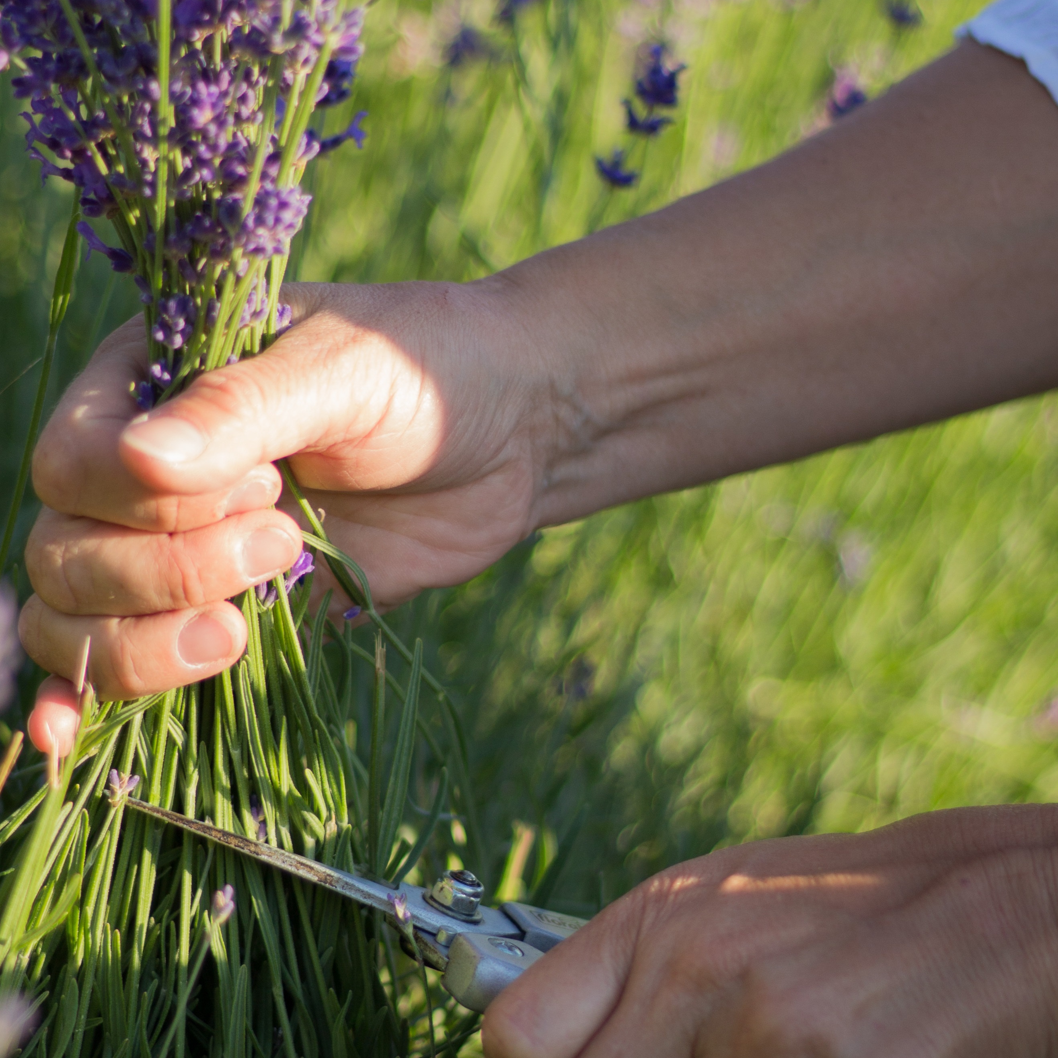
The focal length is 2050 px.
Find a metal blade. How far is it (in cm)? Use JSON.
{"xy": [276, 858], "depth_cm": 41.3}
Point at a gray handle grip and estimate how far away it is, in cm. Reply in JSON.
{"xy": [516, 958], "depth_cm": 41.4}
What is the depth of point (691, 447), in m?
0.535
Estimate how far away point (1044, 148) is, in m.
0.525
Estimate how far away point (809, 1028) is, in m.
0.391
